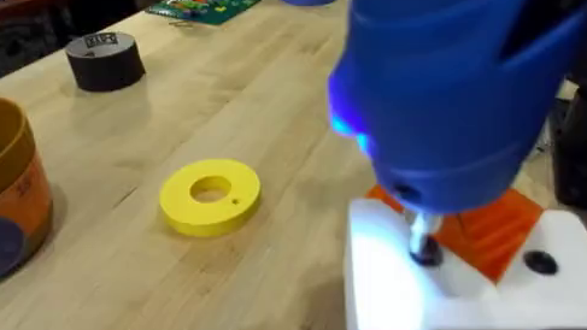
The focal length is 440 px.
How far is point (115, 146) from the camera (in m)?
0.479
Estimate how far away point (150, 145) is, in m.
0.482
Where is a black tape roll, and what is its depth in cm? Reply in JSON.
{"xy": [104, 60], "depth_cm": 55.6}
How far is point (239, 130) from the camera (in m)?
0.507
